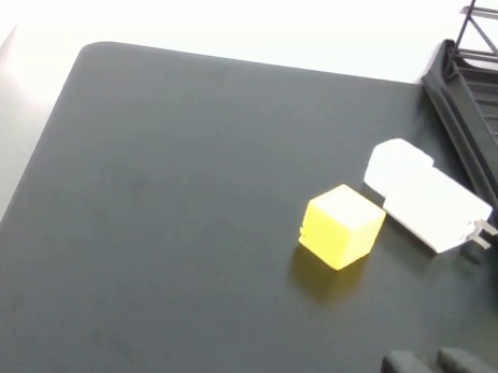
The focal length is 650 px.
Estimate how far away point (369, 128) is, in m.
0.584
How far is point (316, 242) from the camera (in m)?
0.435
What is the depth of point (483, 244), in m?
0.455
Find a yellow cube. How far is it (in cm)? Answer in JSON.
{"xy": [339, 226], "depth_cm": 41.6}
